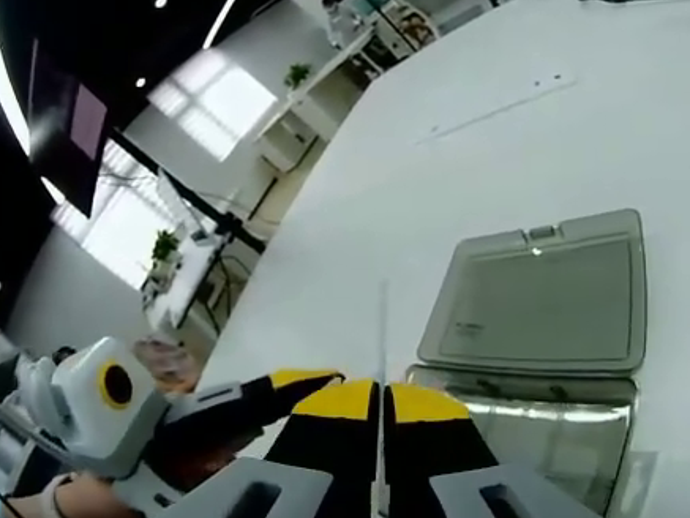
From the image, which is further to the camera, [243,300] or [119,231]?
[119,231]

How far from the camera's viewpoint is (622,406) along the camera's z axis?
0.134m

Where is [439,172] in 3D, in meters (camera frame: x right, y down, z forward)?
(0.130, -0.118, 0.437)

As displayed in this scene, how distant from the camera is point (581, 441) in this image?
0.472 feet

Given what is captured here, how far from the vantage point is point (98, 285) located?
142.92 inches

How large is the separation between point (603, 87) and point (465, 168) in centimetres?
21.4

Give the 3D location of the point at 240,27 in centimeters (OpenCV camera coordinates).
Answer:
(-192.9, -390.4, 456.8)

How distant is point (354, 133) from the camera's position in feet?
2.819

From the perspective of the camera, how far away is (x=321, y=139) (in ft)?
14.890

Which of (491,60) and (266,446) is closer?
(266,446)

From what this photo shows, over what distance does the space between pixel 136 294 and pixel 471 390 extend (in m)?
4.708

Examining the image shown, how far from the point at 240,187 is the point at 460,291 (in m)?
4.801

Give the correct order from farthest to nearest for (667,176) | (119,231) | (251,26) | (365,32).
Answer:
(251,26)
(119,231)
(365,32)
(667,176)

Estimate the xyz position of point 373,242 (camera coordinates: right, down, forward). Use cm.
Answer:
(3.9, -2.3, 46.5)

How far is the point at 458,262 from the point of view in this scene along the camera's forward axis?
277 millimetres

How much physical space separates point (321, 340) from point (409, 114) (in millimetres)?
494

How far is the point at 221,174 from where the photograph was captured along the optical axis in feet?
14.849

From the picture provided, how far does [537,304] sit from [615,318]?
0.194 feet

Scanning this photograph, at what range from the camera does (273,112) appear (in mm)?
4884

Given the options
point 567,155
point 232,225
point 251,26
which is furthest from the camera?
point 251,26

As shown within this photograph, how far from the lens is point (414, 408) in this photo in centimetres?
9.6

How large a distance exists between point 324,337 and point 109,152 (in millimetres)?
4936

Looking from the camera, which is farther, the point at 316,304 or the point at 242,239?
the point at 242,239
